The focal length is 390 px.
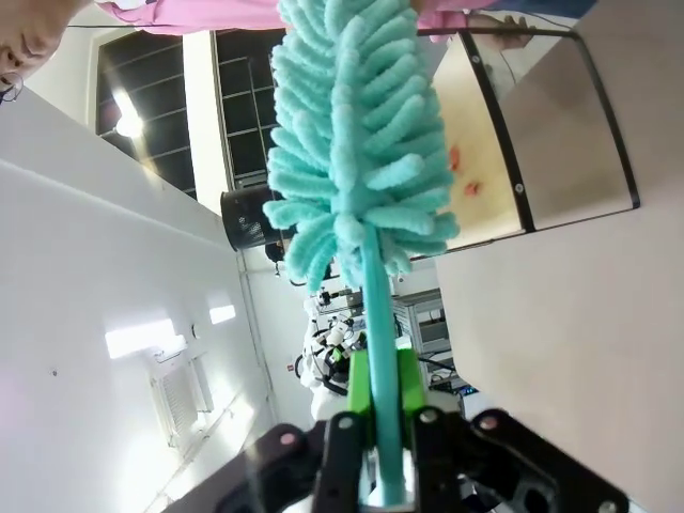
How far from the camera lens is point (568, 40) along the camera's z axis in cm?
33.3

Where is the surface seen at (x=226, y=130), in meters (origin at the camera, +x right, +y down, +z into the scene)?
(-1.941, -2.454, 6.532)

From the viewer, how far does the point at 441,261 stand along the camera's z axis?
1.031 meters

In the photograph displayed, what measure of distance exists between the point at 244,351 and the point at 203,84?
4736mm

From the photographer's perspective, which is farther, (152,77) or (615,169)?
(152,77)

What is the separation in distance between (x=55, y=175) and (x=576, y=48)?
8.154ft

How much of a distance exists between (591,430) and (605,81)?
46.0 centimetres

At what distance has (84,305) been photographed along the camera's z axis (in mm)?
2076

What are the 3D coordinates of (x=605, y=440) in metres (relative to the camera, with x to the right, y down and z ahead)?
(0.374, 0.239, 0.405)

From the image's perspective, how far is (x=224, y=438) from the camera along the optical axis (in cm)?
398.1

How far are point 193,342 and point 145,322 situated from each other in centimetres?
102.4

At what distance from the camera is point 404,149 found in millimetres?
143

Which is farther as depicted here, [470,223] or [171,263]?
[171,263]

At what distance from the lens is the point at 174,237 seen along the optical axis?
12.440 ft

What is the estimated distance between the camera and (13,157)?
1456 millimetres

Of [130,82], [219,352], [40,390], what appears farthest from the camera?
[130,82]

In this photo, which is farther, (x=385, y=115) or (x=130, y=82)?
(x=130, y=82)

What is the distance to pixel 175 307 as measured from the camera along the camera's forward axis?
3538mm

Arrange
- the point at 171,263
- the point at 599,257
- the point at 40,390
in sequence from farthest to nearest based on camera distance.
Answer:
the point at 171,263
the point at 40,390
the point at 599,257

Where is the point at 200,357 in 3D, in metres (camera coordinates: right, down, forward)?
(-1.417, 0.955, 3.891)

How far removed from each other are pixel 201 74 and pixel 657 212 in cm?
745.9

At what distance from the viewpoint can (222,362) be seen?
459.4 cm

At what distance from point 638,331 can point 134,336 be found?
9.814ft
